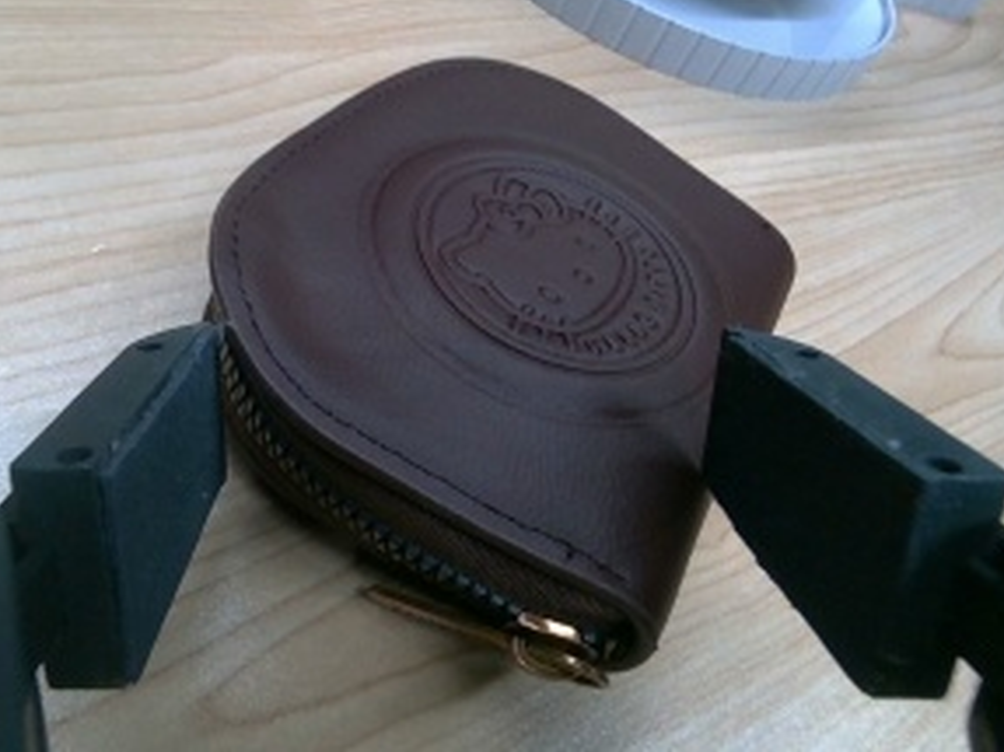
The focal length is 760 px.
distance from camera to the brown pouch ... 119 millimetres
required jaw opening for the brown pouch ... 78 millimetres
